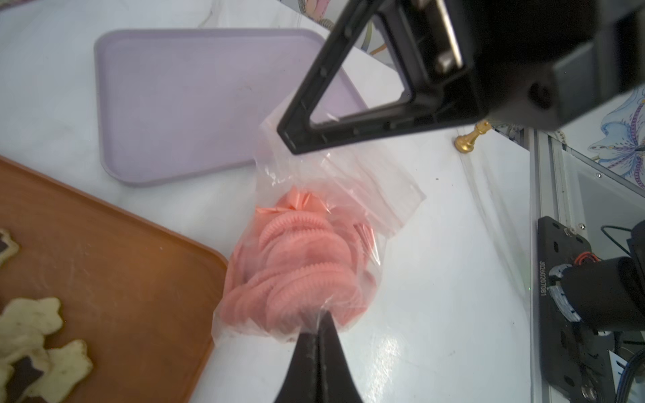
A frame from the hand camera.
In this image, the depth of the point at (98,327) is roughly 16.1 cm.
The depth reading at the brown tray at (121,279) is 17.7 cm.
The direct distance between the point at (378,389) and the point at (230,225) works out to 18.4 cm.
